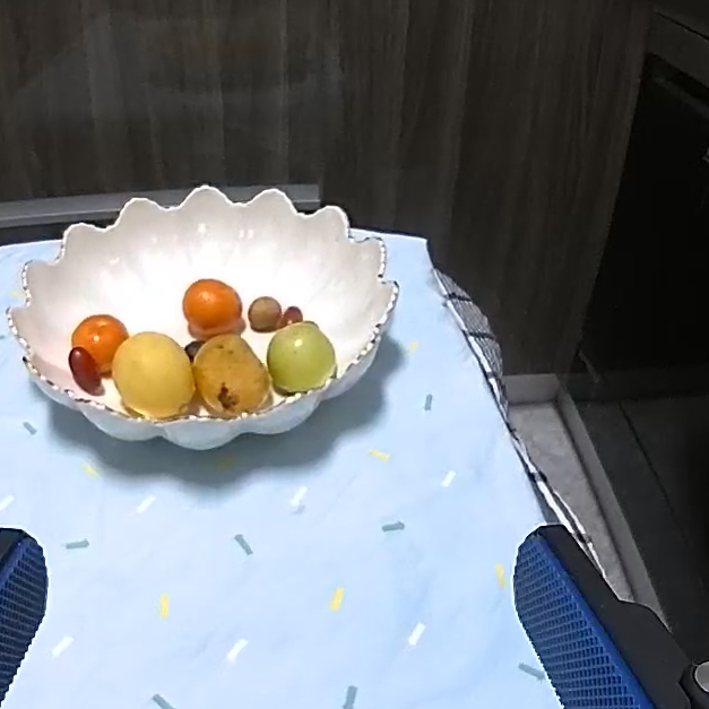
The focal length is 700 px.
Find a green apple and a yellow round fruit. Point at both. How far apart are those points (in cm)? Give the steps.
Green apple: at (302, 356), depth ≈ 47.7 cm
Yellow round fruit: at (154, 372), depth ≈ 45.5 cm
Difference in the image plane ≈ 9.9 cm
Depth difference = 47.7 - 45.5 = 2.2 cm
Distance = sqrt(difference in the image plane^2 + depth difference^2) = sqrt(9.9^2 + 2.2^2) = 10.1 cm
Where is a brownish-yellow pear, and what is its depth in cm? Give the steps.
Location: (232, 377)
Edges: (194, 383), (266, 368)
Size in the image = sqrt((266 - 194)^2 + (383 - 368)^2) = 74 px
True size ≈ 5.0 cm
Distance = focal length * true size / size in the image = 700 * 5.0 / 74 = 47.3 cm
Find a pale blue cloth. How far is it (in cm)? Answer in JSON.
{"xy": [179, 651], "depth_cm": 34.9}
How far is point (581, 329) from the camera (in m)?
1.000
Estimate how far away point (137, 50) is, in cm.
75.4
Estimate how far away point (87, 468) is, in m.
0.457
